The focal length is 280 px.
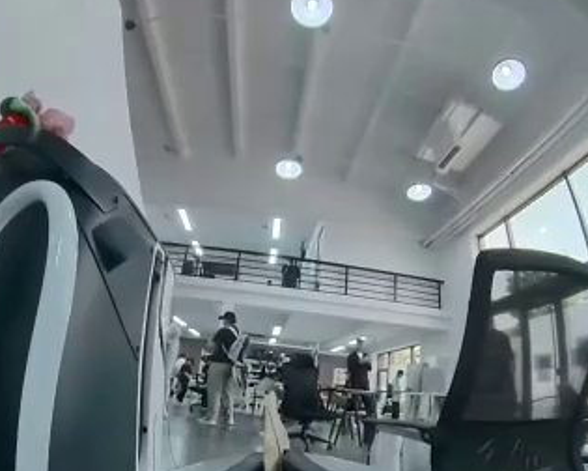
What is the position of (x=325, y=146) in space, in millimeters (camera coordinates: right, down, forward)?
(731, -2059, 6678)

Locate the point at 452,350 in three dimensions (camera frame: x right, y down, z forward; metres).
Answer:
(3.678, 2.427, 5.621)

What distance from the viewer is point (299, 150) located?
22.578ft

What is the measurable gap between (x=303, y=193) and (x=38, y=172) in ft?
23.493

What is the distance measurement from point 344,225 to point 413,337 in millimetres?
3571

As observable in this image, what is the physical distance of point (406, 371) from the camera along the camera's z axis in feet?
20.828

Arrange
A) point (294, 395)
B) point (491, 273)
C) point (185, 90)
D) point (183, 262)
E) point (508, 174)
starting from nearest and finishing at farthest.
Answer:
1. point (491, 273)
2. point (294, 395)
3. point (508, 174)
4. point (185, 90)
5. point (183, 262)

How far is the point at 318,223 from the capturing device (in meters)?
7.336

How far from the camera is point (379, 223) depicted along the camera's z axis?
7314 mm

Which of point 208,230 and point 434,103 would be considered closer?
point 434,103

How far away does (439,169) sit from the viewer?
16.603ft

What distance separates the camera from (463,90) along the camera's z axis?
4431 millimetres

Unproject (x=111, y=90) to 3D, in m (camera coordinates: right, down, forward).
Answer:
(-1.719, -1.508, 2.446)

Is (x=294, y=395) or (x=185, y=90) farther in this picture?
(x=185, y=90)

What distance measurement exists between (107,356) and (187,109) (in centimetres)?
685.5

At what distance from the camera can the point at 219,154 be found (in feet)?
23.820

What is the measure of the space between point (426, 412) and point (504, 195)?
187.19 inches

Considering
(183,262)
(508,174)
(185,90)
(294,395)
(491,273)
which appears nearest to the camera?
(491,273)

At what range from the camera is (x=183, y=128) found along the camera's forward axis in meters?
6.575

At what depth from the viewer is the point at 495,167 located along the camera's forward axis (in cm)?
499.1

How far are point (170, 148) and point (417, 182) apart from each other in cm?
595.4

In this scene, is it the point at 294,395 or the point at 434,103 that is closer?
the point at 294,395

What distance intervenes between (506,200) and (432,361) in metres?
4.012
